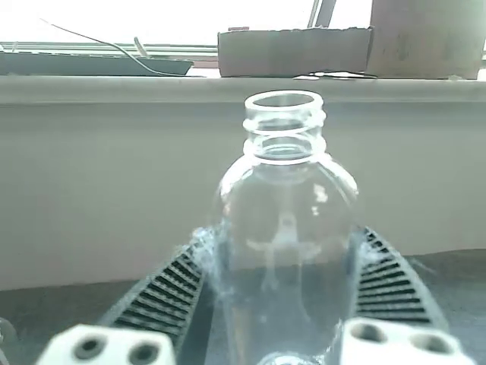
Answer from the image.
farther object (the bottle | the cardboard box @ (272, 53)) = the cardboard box
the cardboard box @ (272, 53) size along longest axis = 6.8 inches
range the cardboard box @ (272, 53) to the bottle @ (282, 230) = 13.0 inches
